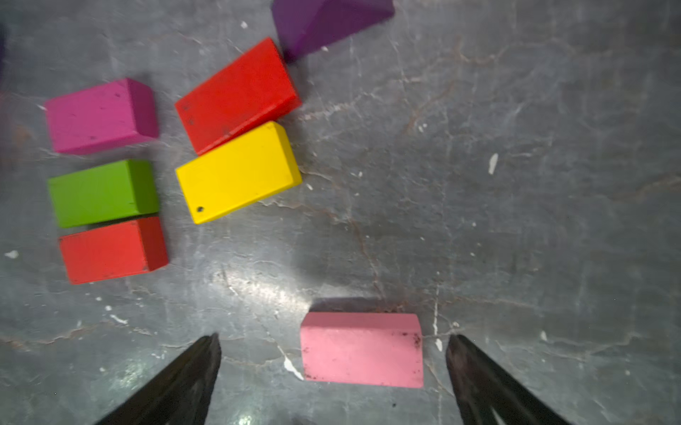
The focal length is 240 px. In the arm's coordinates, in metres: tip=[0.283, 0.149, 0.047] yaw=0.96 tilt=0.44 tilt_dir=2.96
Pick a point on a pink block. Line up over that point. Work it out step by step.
Pink block: pixel (360, 349)
Going straight down, the gripper lands at: (346, 309)
Offset right in the picture ~ 0.008 m
Offset up in the picture ~ -0.015 m
Picture right, in the arm's axes = (cos(yaw), sin(yaw)) = (cos(0.96), sin(0.96)) = (0.574, 0.819)
Picture up, in the arm's axes = (-sin(yaw), cos(yaw)) = (-0.819, 0.574)
Move = offset right * picture right + offset up * picture up = 0.008 * (0.574, 0.819) + (-0.015) * (-0.819, 0.574) = (0.017, -0.002) m
New position = tip + move = (0.283, 0.149) + (0.017, -0.002) = (0.300, 0.147) m
Length of the move = sqrt(0.017**2 + (-0.002)**2) = 0.017 m
Lined up before moving (within 0.02 m)? 0.017 < 0.02, so yes
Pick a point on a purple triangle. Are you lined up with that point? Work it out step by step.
Purple triangle: pixel (332, 22)
Going straight down, the gripper lands at: (346, 309)
Offset right in the picture ~ -0.005 m
Offset up in the picture ~ 0.128 m
Picture right, in the arm's axes = (cos(yaw), sin(yaw)) = (cos(0.96), sin(0.96)) = (0.574, 0.819)
Picture up, in the arm's axes = (-sin(yaw), cos(yaw)) = (-0.819, 0.574)
Move = offset right * picture right + offset up * picture up = -0.005 * (0.574, 0.819) + 0.128 * (-0.819, 0.574) = (-0.108, 0.069) m
New position = tip + move = (0.283, 0.149) + (-0.108, 0.069) = (0.175, 0.218) m
Length of the move = sqrt((-0.108)**2 + 0.069**2) = 0.128 m
Lined up (within 0.02 m)? 0.128 >= 0.02, so no
